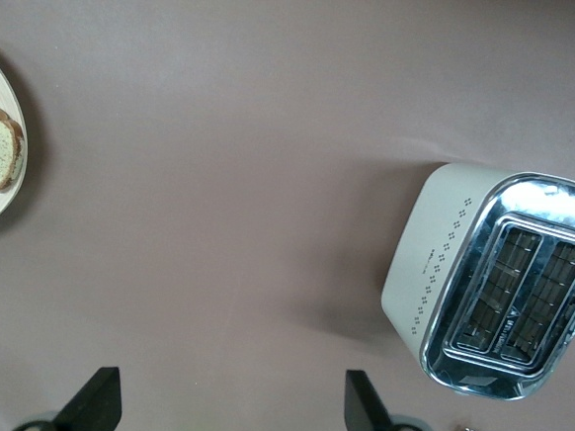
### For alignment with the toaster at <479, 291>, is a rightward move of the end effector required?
Yep

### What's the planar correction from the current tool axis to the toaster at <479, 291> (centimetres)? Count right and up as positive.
24.1, -2.2

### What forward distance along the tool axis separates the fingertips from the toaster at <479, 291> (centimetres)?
22.9

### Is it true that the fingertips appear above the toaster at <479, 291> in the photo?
Nope

